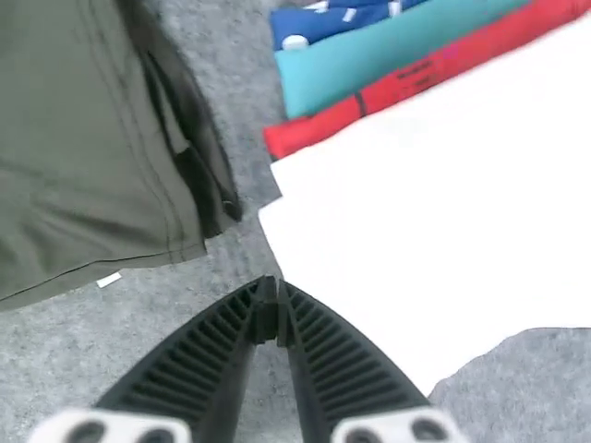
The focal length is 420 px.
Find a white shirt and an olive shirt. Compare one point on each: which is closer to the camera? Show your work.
White shirt: pixel (434, 231), depth ≈ 18.8 cm
Olive shirt: pixel (84, 137), depth ≈ 23.3 cm
Comparison: 18.8 < 23.3
Closer to the camera: white shirt
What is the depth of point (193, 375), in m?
0.09
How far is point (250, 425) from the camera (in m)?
0.27
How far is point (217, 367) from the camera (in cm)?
9.4
